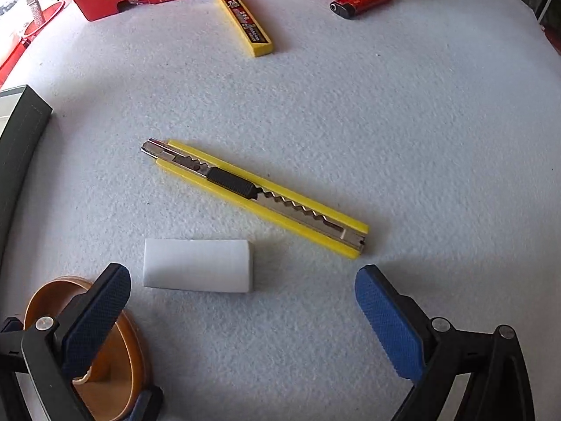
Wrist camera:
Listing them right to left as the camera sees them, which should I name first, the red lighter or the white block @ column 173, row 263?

The red lighter

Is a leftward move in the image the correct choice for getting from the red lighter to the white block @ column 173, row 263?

Yes

